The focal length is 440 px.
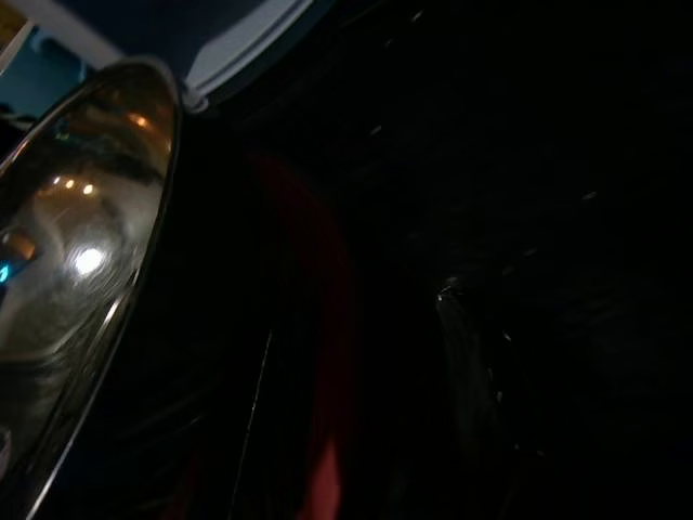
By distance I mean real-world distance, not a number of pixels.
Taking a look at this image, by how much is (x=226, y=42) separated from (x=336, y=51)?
83 millimetres

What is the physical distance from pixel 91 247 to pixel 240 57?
15.1 cm

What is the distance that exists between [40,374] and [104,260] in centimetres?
5.2

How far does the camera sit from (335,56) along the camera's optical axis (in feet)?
0.782

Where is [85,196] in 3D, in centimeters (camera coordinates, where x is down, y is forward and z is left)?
(-2.5, 18.1, 11.0)

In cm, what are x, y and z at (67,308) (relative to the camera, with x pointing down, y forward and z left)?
(2.1, 17.8, 11.5)

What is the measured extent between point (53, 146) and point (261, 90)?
0.124 m

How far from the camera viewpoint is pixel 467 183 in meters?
0.152

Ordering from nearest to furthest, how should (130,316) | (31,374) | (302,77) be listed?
1. (130,316)
2. (31,374)
3. (302,77)

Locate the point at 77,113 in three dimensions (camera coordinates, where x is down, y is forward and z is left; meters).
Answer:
(-0.059, 0.180, 0.112)

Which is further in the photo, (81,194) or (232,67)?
(232,67)

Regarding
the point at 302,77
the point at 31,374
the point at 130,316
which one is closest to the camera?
the point at 130,316

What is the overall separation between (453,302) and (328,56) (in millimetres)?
191

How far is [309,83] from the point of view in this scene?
0.795ft

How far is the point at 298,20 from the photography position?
250 mm

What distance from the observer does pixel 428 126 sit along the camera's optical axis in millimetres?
176

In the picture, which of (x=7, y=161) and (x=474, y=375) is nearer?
(x=474, y=375)

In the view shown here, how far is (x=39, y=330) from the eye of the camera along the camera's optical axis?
0.179 m

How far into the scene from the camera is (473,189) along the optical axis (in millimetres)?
149

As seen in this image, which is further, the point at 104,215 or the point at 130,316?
the point at 104,215

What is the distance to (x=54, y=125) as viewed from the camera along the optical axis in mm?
187

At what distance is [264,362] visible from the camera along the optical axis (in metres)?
0.081

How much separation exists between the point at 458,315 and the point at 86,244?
15.7 cm
